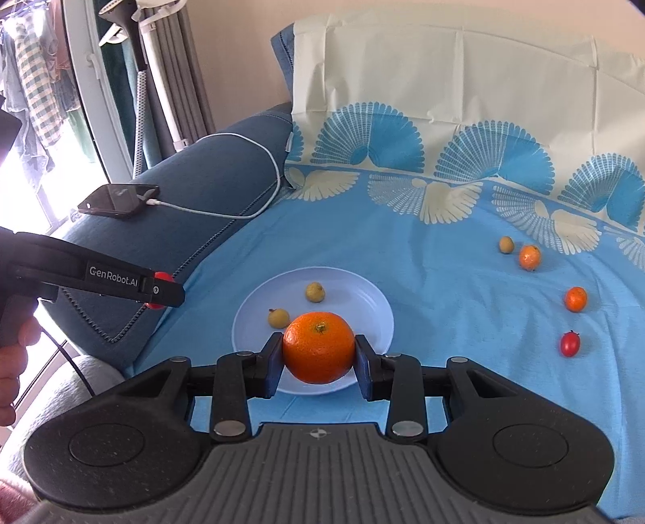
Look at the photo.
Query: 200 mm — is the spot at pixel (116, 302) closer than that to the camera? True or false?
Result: False.
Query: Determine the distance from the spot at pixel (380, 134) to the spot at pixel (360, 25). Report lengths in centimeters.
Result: Roughly 26.5 cm.
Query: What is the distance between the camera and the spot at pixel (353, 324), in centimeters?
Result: Roughly 37.2 cm.
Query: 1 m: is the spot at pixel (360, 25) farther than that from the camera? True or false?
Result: False.
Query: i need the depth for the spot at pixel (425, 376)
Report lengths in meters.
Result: Roughly 0.090 m.
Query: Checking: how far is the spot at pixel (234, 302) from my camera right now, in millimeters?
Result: Roughly 427 mm.
